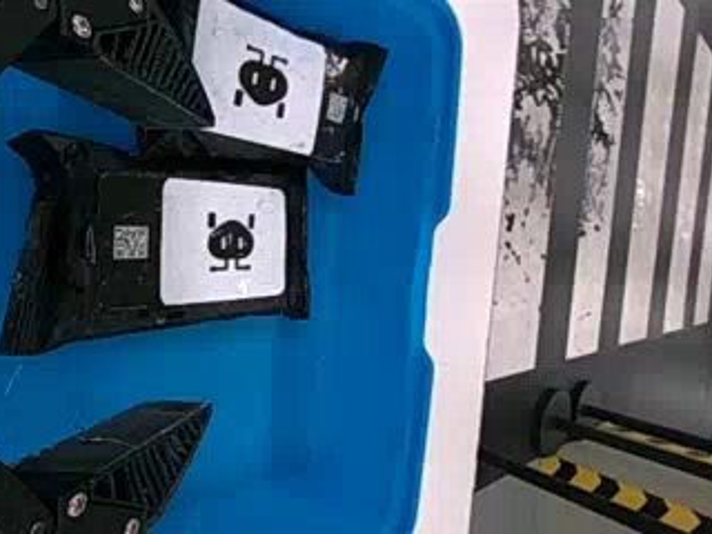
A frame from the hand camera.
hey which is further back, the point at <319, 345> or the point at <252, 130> point at <319, 345>
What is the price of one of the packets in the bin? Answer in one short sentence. The photo doesn't show the price, so I can't tell.
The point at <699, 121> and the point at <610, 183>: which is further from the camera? point at <699, 121>
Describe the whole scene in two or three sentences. Two black packets with white labels and cartoon-like black figures lie in a blue bin, with dark gripper fingers reaching in from the left. To the right of the bin's pale edge is a grey floor with white stripes, some of them marked with dark specks. Dark bars, some with yellow and black hazard markings, are at the lower right.
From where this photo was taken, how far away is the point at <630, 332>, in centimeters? 295.2
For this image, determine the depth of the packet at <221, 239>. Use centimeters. 24.1
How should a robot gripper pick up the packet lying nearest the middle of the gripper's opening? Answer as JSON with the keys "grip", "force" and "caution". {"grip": "close the fingers on opposite sides of the packet's body", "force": "gentle", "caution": "avoid snagging the other packet that touches it"}
